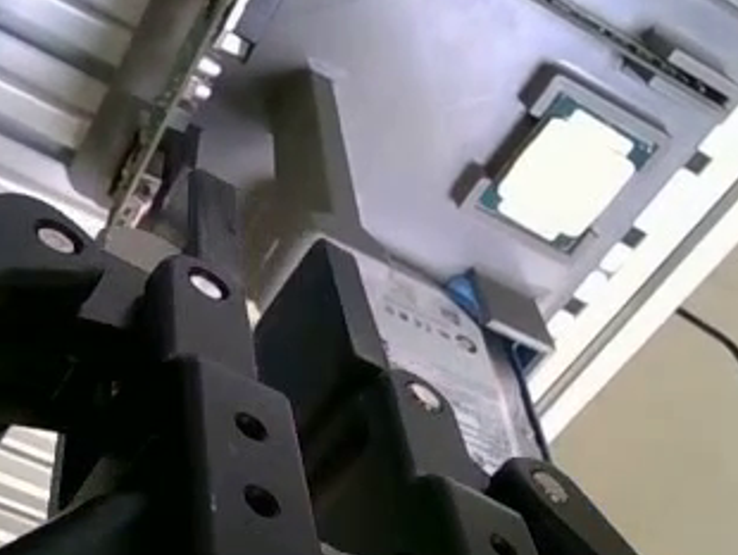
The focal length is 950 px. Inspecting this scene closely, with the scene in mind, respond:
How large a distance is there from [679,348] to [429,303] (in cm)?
126.3

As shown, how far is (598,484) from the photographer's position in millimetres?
1693

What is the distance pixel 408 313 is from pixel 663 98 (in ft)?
0.415

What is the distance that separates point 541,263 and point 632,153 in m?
0.061

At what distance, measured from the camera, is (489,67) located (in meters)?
0.365

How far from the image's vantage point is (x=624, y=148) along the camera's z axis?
37.4cm

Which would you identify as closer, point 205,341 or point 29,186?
point 205,341

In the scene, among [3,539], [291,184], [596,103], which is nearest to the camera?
[291,184]

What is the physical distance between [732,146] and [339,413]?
1.057 feet

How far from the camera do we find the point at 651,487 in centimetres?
171.2

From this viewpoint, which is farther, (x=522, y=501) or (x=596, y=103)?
(x=596, y=103)

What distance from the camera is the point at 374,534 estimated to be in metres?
0.105

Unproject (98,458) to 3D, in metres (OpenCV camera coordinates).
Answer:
(-0.031, 0.021, 0.104)

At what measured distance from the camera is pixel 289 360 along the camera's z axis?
0.468ft

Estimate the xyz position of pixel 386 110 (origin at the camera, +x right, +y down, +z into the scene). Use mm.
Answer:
(6, -64, 369)

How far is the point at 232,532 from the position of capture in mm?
74

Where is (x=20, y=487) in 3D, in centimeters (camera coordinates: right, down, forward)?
(-17.7, 10.7, 46.0)

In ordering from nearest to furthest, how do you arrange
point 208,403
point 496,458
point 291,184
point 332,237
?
point 208,403, point 332,237, point 291,184, point 496,458

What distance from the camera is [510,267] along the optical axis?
16.29 inches

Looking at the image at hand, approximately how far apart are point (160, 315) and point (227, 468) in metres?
0.030

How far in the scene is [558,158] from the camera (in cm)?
37.3

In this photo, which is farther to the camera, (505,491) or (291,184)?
(291,184)

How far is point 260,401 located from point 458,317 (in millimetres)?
300
